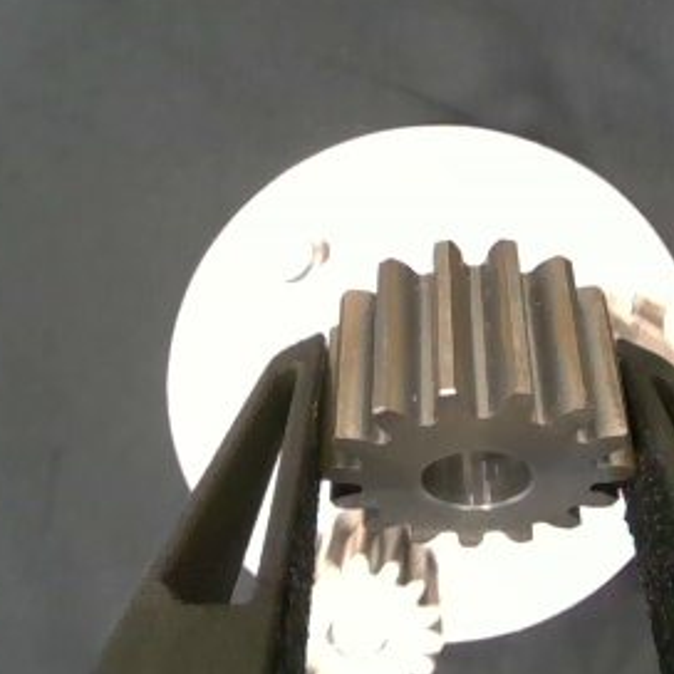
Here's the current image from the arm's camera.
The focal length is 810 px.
Estimate the silvery toothed metal gear @ (479, 444)'s real width, not how big it looks in the image. Reply in plain English. About 3.8cm across.
